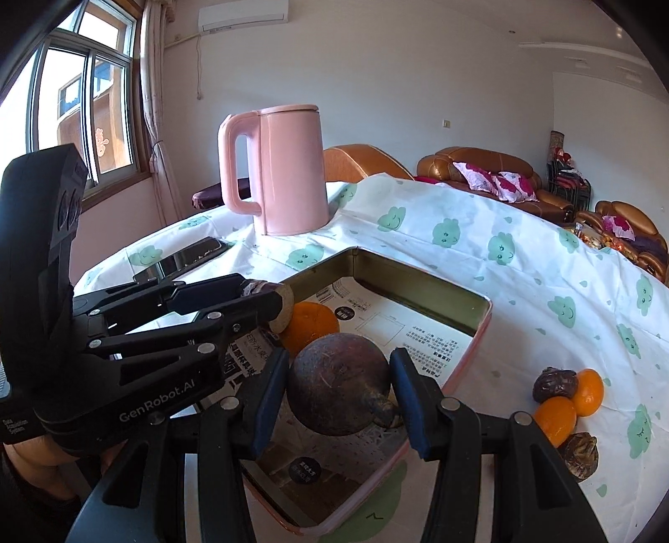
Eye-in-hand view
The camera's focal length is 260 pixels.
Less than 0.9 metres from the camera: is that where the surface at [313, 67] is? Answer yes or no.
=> no
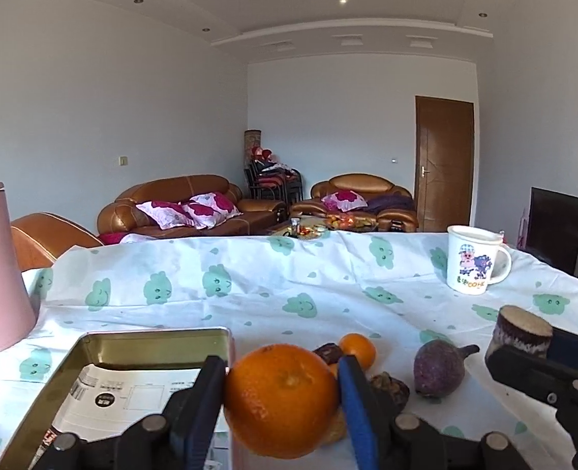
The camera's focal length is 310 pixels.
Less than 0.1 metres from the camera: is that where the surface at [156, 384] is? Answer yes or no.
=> no
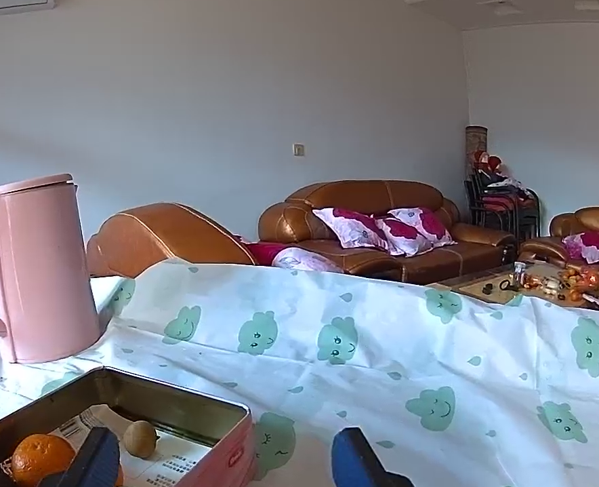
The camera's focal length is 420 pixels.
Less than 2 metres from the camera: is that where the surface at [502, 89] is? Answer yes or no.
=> no
